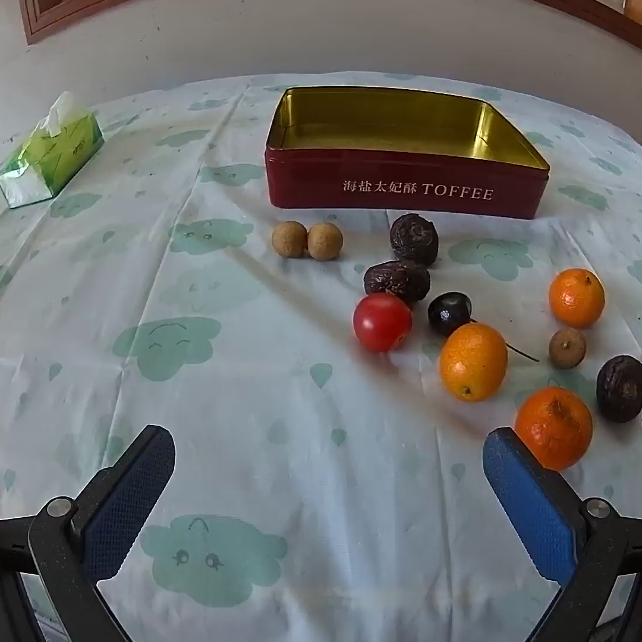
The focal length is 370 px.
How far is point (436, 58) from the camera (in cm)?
59.5
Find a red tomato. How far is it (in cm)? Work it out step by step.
Position in the image: (380, 317)
Endpoints: (382, 293), (382, 352)
Size in pixels = 352 - 293 = 59 px
True size ≈ 3.0 cm
Depth = focal length * true size / size in pixels = 370 * 3.0 / 59 = 18.8 cm
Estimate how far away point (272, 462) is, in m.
0.161
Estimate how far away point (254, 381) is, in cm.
18.7
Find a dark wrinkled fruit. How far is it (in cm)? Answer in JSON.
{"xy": [414, 236], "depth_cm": 22.9}
